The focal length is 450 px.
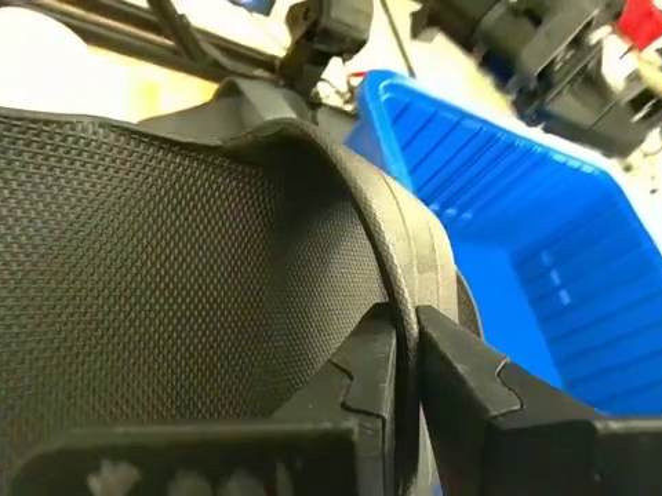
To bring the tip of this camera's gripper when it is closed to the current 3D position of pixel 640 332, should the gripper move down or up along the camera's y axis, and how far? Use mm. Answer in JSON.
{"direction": "down", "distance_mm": 88}

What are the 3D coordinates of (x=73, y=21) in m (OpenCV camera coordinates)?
(-0.267, -0.237, 0.489)

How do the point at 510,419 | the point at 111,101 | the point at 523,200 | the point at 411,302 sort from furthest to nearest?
the point at 523,200 → the point at 111,101 → the point at 411,302 → the point at 510,419

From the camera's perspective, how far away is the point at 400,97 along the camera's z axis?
1.283ft

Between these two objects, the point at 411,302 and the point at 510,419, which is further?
the point at 411,302

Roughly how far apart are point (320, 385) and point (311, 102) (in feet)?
2.00

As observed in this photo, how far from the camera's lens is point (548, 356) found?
0.62 m

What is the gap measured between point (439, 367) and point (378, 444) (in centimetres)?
3.0

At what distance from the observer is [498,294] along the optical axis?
2.082ft

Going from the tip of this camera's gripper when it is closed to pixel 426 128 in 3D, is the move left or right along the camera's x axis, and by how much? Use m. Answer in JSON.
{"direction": "right", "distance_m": 0.073}

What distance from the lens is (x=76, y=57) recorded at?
1.481 feet

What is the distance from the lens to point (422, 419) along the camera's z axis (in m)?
0.09

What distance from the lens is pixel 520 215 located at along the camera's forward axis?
618 mm

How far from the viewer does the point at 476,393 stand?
0.06 meters

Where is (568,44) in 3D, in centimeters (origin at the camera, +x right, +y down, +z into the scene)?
(15.9, -13.6, 28.4)

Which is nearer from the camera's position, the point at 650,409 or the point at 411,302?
the point at 411,302

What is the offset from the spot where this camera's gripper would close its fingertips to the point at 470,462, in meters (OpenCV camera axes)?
(0.000, 0.014, -0.043)

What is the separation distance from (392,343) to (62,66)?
478 millimetres

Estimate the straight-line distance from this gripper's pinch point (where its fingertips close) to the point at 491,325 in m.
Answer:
0.53

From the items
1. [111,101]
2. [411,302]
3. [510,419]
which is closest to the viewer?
[510,419]

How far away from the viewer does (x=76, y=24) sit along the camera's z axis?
1.608 feet

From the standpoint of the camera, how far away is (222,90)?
51.0 cm

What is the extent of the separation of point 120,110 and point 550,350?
62.0 cm

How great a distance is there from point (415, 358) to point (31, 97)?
44.5 cm

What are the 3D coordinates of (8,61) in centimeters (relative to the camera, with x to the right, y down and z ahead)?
(-27.8, -16.2, 41.1)

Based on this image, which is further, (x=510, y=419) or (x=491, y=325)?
(x=491, y=325)

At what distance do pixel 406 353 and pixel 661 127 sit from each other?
5.11 m
